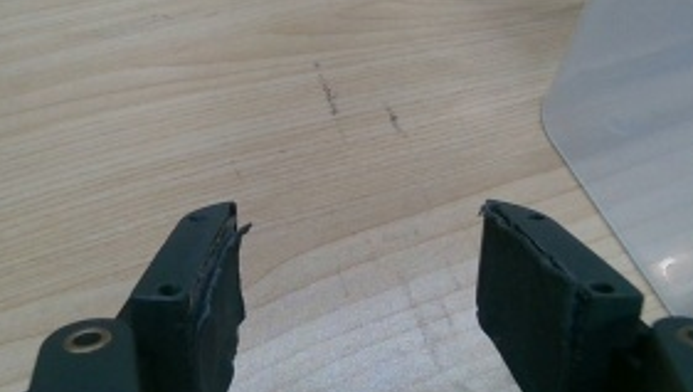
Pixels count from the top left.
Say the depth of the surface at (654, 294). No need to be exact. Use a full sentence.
The distance between the lens and the surface at (654, 294) is 176 mm.
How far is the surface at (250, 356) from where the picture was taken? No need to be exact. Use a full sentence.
Looking through the camera, the surface at (250, 356) is about 162 mm away.
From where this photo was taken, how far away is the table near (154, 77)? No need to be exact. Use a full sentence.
From the viewpoint of this photo, the table near (154, 77) is 222 mm away.
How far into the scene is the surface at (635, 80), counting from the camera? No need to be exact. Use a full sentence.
The camera depth at the surface at (635, 80) is 160 mm.
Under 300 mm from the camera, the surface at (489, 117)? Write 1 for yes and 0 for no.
1
